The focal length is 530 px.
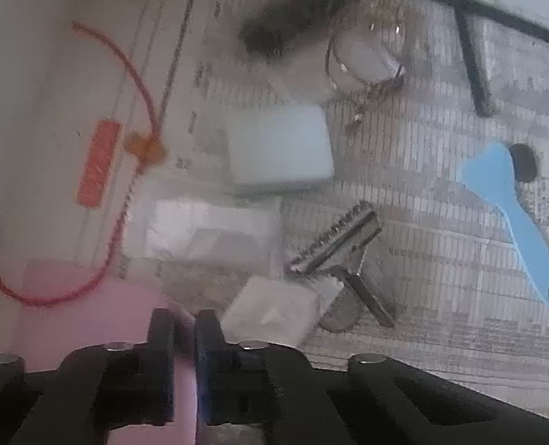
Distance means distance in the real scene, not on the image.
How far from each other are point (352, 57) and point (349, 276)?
0.318 ft

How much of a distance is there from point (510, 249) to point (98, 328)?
176 mm

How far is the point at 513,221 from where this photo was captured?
8.93 inches

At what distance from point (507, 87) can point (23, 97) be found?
221mm

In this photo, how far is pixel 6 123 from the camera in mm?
171

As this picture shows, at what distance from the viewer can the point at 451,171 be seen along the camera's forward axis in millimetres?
226

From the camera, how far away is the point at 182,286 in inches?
7.75

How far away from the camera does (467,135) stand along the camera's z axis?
23.2cm

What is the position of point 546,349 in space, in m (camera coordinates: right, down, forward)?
(0.126, 0.058, 0.217)

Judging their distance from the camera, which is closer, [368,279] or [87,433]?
[87,433]

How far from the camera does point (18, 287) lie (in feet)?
0.611

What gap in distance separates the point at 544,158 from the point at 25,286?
0.785 ft

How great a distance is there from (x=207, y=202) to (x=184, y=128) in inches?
1.28

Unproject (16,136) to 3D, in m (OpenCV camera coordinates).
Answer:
(-0.096, -0.032, 0.183)

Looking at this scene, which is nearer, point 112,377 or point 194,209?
point 112,377

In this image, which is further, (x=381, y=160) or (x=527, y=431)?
(x=381, y=160)

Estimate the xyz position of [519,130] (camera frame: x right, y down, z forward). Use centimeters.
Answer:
(12.1, -4.2, 23.9)

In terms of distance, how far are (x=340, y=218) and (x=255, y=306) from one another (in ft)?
0.160

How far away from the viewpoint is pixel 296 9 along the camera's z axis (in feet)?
0.750

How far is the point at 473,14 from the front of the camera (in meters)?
0.250

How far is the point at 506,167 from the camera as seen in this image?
0.232 meters
